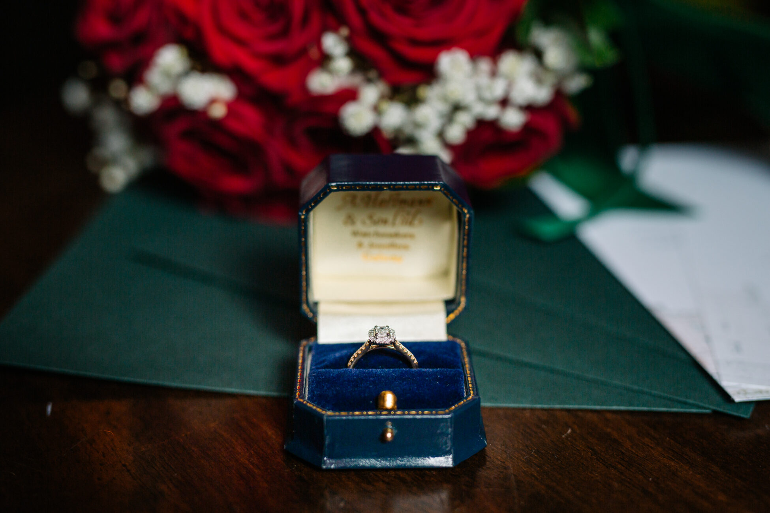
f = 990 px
distance camera to the diamond engagement ring = 287 mm
the red rose at [222, 150]/the octagonal ring box at [397, 286] farther from lens = the red rose
longest side of the octagonal ring box at [397, 286] = 94 mm
the octagonal ring box at [397, 286] measured width = 47 mm
